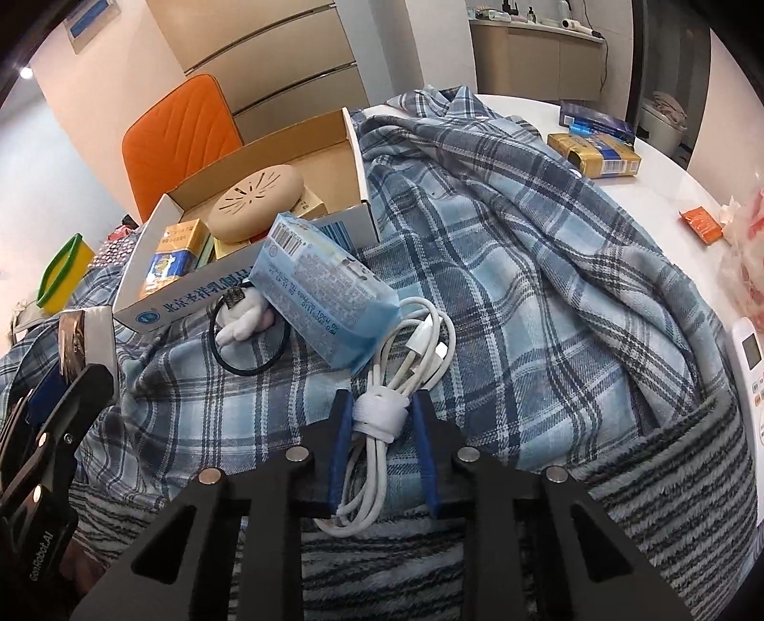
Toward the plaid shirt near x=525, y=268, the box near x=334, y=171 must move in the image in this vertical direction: down.
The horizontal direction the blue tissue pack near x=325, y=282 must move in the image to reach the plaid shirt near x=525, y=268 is right.
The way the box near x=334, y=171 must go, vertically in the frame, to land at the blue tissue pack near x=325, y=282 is down.
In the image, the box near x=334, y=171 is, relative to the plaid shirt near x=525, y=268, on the left.
